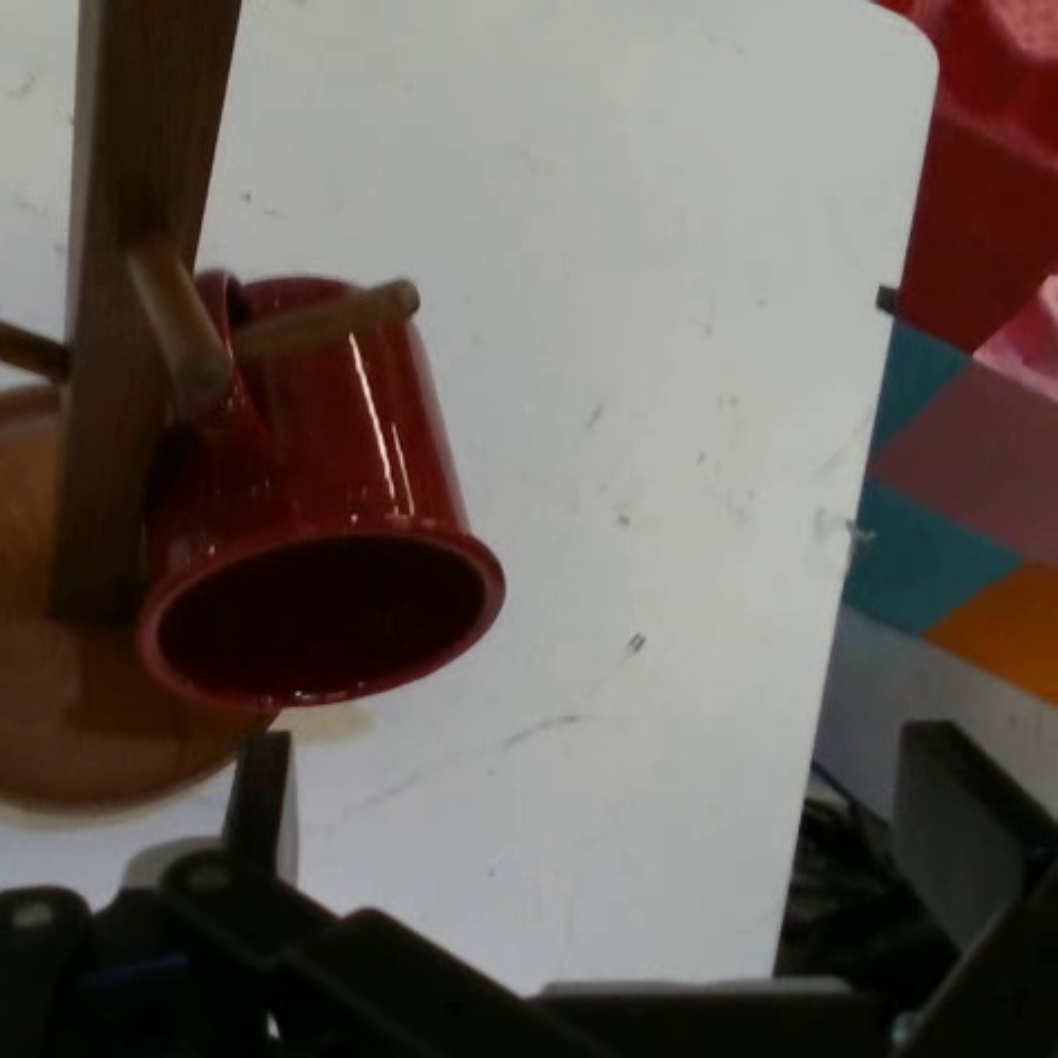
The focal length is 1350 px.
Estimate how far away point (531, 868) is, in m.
0.437
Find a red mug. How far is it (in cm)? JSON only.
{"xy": [320, 571], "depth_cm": 42.0}
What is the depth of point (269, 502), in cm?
33.1
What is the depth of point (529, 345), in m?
0.543
